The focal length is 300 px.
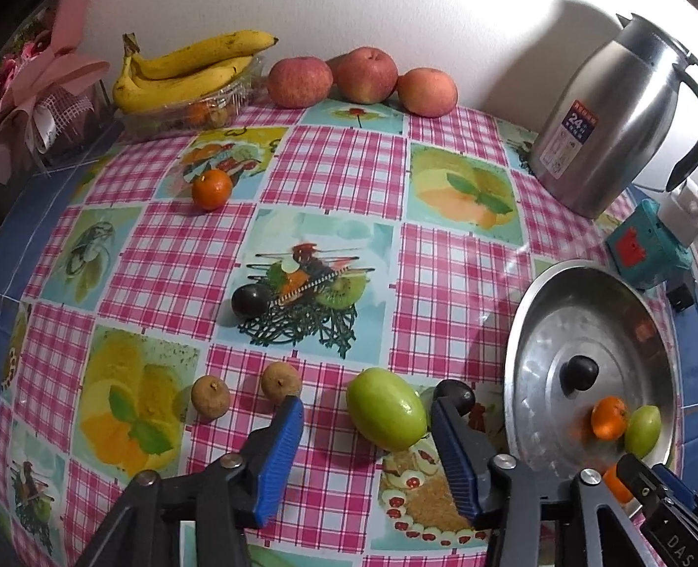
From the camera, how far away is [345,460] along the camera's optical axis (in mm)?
163

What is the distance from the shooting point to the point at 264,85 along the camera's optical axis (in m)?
0.339

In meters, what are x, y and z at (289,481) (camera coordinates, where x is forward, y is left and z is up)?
(0.155, 0.039, -0.120)

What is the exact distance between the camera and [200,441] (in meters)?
0.162

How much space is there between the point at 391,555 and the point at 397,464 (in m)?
0.065

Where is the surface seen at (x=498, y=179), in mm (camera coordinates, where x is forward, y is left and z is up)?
(285, -157, 117)

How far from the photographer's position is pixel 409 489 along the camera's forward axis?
0.509 ft

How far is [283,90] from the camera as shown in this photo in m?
0.300

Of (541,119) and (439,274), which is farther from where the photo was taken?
(541,119)

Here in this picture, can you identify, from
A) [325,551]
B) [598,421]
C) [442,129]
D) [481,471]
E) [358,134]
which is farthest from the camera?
[442,129]

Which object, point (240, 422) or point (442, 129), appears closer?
point (240, 422)

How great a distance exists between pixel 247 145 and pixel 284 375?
246 millimetres

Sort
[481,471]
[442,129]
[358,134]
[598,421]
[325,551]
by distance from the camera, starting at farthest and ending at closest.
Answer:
[442,129]
[358,134]
[598,421]
[325,551]
[481,471]

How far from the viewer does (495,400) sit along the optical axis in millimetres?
183

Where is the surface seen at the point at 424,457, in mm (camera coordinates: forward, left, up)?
(166, -48, -110)

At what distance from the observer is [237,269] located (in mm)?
222

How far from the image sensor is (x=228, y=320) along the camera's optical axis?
0.203 m

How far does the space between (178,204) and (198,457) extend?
0.220 meters

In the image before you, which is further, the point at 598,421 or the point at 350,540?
the point at 598,421

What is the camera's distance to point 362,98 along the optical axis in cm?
32.7

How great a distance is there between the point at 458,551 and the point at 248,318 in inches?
8.68

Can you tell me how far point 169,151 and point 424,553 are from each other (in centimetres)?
45.1

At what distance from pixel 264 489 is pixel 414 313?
16.7cm
